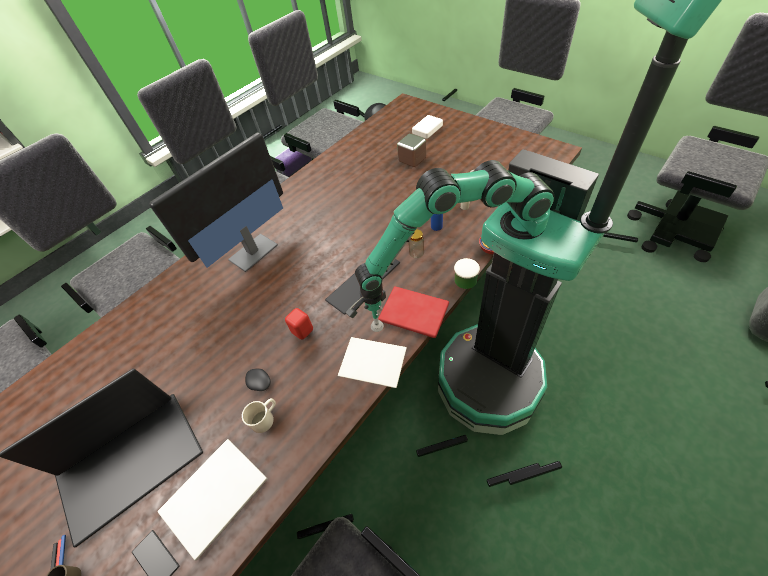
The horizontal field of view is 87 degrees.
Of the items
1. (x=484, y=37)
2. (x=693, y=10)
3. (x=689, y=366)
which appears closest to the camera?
(x=693, y=10)

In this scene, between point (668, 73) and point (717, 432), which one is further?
point (717, 432)

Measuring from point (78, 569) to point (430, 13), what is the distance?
4511 millimetres

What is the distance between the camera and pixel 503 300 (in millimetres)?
1750

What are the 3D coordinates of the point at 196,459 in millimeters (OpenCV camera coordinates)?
(-675, 617, 1464)

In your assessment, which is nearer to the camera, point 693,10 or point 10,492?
point 693,10

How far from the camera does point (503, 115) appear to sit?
2988mm

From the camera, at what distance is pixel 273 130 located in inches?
158.50

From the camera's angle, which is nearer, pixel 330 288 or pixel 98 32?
pixel 330 288

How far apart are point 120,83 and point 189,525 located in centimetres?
324.0

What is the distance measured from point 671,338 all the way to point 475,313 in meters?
1.14

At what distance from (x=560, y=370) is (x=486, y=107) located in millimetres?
1997

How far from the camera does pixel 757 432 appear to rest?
2047mm

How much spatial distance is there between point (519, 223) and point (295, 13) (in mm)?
2424

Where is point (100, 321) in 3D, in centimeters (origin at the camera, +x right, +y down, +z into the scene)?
(-132.1, 15.6, 189.5)

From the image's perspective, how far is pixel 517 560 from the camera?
1.82 metres

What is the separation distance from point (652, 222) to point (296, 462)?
294.3cm

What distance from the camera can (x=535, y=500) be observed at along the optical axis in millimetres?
1958

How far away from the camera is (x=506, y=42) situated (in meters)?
2.79

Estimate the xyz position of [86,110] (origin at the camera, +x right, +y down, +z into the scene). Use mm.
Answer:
(-2160, -1289, 2953)

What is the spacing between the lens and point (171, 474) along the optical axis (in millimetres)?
1427

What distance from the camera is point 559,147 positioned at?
2.36 meters

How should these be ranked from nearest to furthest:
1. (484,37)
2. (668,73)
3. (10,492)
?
1. (668,73)
2. (10,492)
3. (484,37)
